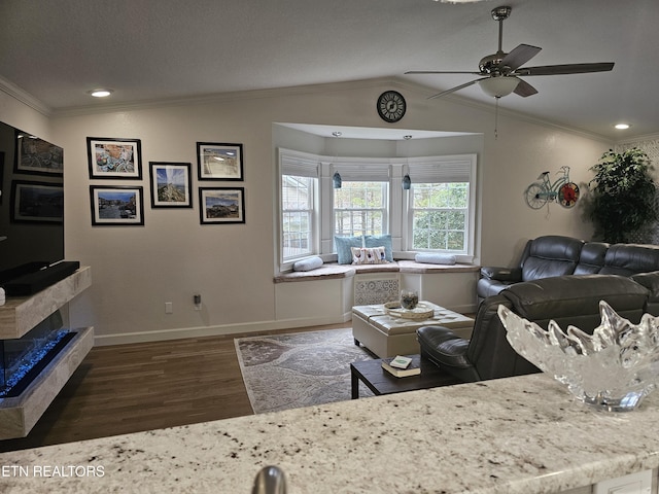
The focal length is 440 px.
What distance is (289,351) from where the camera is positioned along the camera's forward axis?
14.5ft

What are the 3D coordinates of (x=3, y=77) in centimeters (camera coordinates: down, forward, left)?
(-129, 338, 248)

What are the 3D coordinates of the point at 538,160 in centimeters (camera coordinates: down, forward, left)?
(-120, 613, -288)

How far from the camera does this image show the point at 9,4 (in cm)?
236

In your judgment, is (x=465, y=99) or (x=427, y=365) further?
(x=465, y=99)

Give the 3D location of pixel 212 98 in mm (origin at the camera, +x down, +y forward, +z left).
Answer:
(-1596, 4762, 1254)

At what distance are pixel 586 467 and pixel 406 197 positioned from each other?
596 centimetres

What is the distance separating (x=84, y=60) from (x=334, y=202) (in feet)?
11.8

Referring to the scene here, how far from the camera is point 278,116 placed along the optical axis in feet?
16.6

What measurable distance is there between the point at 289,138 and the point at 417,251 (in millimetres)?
2505

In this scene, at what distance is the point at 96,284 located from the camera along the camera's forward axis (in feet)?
15.3

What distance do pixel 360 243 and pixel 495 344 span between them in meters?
4.08

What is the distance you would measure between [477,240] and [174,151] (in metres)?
4.00

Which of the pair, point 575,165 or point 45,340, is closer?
point 45,340

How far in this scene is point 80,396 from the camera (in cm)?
345

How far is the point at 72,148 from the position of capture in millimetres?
4449

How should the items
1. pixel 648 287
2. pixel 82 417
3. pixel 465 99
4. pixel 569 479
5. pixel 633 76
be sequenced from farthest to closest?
1. pixel 465 99
2. pixel 633 76
3. pixel 82 417
4. pixel 648 287
5. pixel 569 479

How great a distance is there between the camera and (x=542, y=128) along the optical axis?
6.11 meters

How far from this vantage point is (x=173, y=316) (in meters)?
4.89

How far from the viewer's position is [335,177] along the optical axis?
19.7 feet

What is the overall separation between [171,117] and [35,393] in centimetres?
304

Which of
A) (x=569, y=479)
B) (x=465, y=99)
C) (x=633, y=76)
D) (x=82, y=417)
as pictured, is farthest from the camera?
(x=465, y=99)

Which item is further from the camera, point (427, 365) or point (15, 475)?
point (427, 365)
